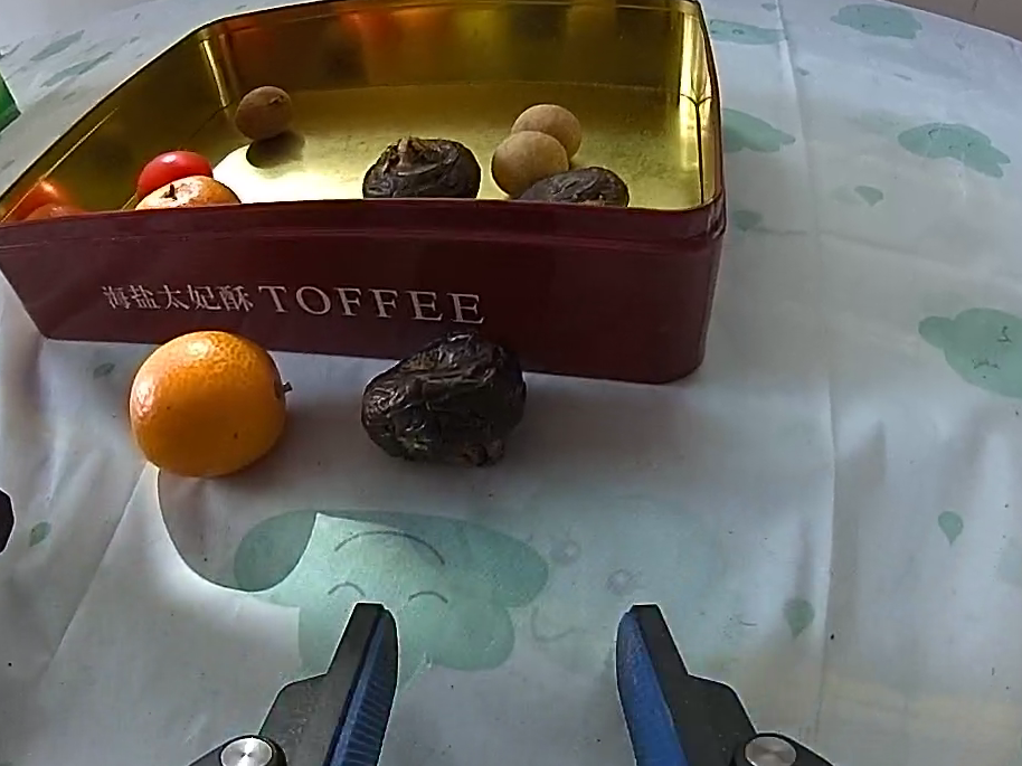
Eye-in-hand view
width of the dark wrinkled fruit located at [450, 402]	3.5 centimetres
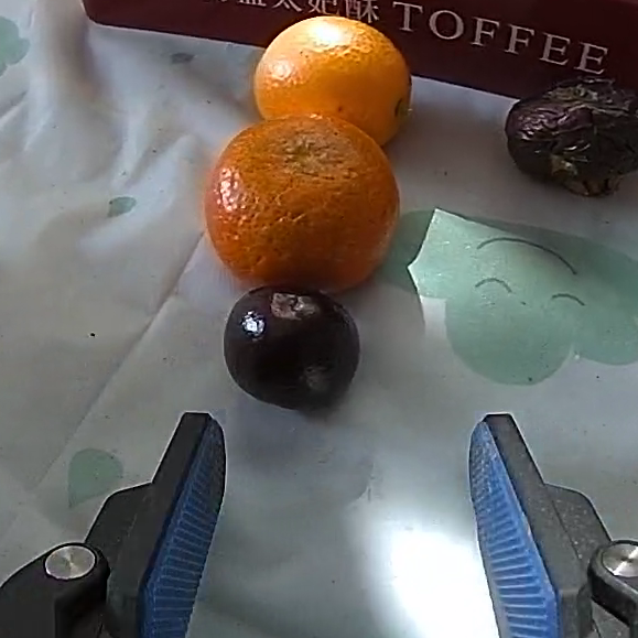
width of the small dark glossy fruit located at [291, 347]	2.6 centimetres
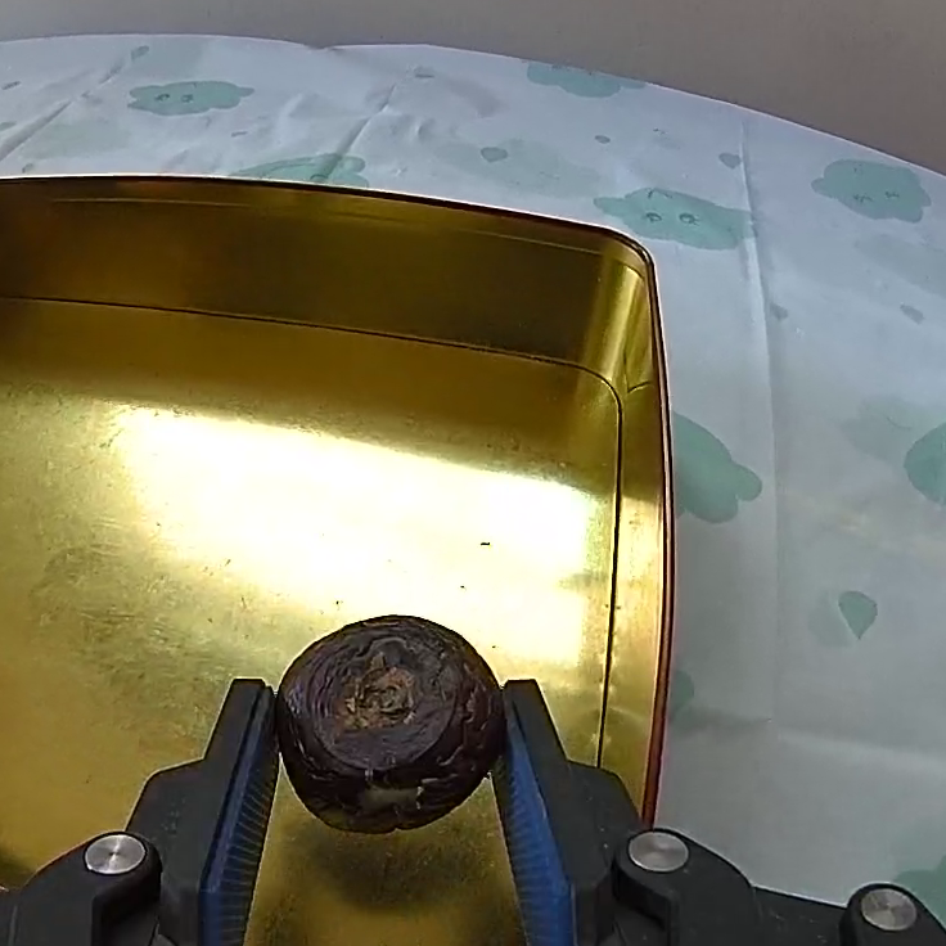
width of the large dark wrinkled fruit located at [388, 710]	3.2 centimetres
